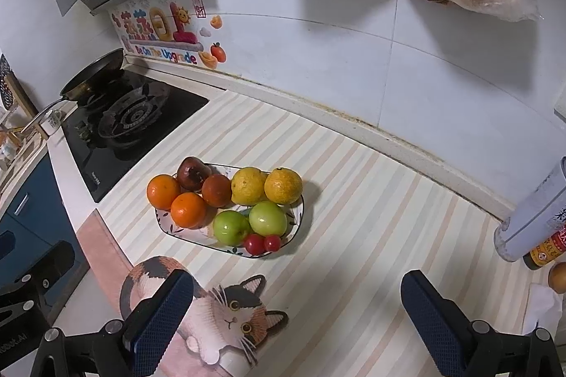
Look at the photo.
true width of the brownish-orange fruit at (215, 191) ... 51 mm
